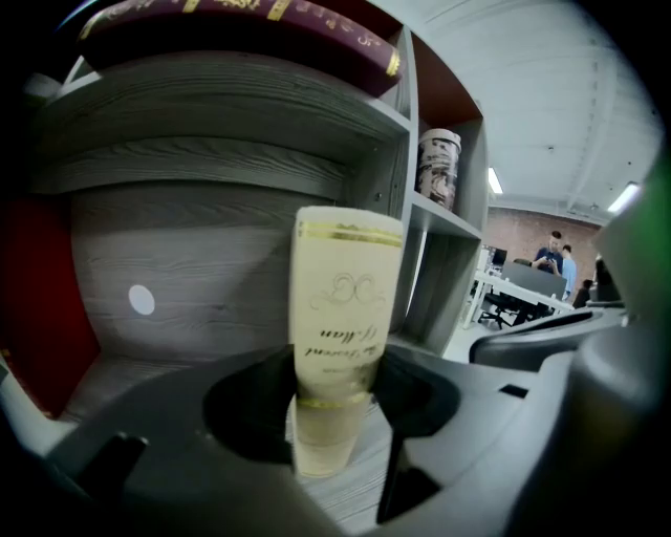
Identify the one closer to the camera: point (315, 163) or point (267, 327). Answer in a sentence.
Point (315, 163) sits closer.
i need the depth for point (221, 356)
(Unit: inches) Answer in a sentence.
It's 8in away.
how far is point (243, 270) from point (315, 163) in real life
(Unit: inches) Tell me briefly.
Close to 7in.
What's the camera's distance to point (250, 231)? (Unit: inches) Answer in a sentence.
Point (250, 231) sits about 8in away.
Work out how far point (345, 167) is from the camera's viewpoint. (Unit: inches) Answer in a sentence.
I'd estimate 8in.
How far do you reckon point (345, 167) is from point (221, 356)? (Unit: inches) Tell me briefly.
Best guess: 14in.
